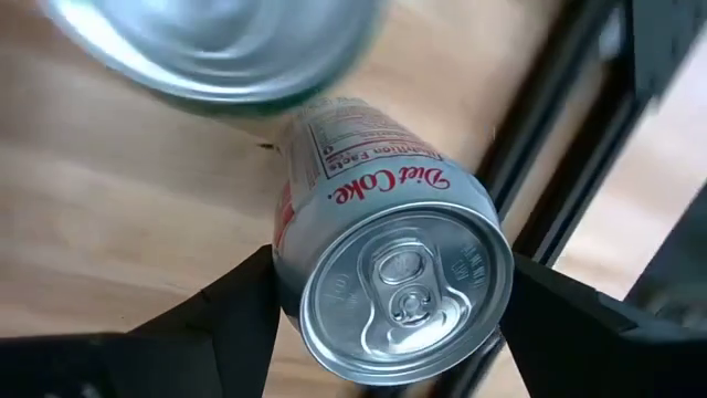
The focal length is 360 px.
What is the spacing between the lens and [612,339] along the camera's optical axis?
0.198ft

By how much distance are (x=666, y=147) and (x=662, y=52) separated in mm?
72

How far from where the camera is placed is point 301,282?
0.259 ft

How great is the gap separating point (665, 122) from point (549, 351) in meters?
0.233

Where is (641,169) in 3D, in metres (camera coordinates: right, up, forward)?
(0.190, 0.020, 0.240)

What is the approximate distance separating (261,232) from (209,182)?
39 mm

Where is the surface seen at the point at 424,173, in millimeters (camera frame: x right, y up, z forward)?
(15, 6, 82)

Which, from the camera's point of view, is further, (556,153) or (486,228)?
(556,153)

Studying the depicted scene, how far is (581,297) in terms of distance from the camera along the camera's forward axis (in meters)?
0.072

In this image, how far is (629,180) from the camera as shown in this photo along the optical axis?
0.793ft

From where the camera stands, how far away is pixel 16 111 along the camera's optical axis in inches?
6.09

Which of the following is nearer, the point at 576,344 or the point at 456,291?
the point at 576,344

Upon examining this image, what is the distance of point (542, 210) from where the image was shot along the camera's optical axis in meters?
0.235

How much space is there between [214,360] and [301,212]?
37mm

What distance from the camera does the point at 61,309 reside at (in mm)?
191

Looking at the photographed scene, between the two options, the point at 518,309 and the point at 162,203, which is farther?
the point at 162,203

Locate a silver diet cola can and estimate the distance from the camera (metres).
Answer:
(386, 281), 0.085 metres

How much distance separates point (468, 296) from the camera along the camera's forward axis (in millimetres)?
92
